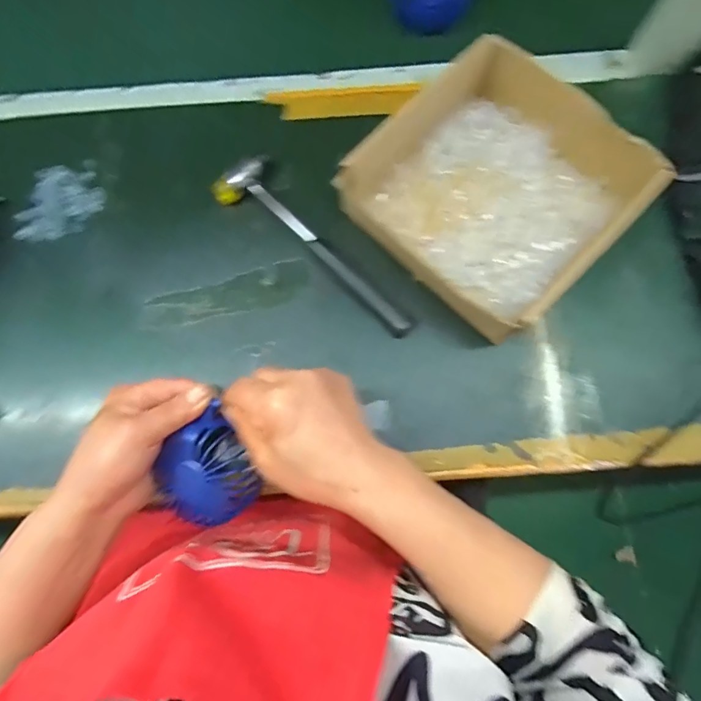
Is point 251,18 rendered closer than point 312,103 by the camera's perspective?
No

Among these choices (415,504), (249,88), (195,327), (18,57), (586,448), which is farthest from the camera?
(18,57)

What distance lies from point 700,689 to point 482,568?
1.095 metres

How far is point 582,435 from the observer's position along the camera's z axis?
376 millimetres

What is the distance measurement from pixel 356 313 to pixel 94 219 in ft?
0.927

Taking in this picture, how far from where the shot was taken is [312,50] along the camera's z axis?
97.1cm

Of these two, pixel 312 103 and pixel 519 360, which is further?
pixel 312 103

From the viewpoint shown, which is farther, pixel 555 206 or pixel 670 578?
pixel 670 578

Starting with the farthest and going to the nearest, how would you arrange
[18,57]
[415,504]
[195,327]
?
1. [18,57]
2. [195,327]
3. [415,504]

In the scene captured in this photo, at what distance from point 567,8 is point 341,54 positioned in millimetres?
636

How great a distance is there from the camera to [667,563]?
0.948 m

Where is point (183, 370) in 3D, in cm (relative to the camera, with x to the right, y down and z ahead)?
(-17.6, 2.2, 44.4)

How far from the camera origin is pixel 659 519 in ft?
3.135

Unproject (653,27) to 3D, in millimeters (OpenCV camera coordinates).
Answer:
(310, -330, 432)

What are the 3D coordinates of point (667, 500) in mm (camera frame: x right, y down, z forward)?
(711, 337, 949)

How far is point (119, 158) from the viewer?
1.409ft

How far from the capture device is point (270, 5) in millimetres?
879

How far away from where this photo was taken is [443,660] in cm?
22.8

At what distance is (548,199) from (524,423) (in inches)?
8.45

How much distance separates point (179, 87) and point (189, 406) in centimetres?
37.1

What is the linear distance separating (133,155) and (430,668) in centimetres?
49.8

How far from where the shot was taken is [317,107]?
453 millimetres

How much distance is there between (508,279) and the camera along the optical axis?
1.288ft
